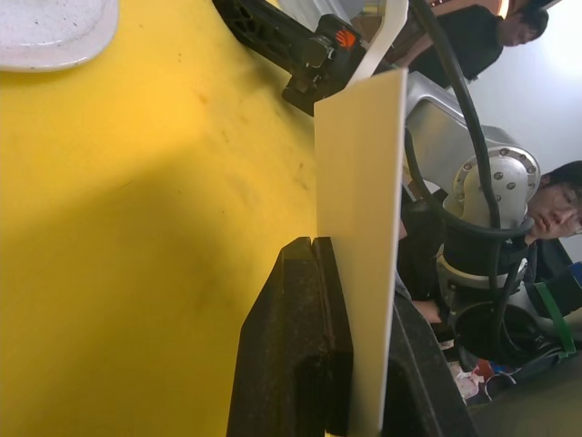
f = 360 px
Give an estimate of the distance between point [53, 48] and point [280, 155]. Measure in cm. 14.2 cm
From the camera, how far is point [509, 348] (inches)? 10.7 in
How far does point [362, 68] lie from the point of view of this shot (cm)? 22.0 cm
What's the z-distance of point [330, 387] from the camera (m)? 0.060 m
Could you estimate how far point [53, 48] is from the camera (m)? 0.104 m
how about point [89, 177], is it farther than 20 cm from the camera No
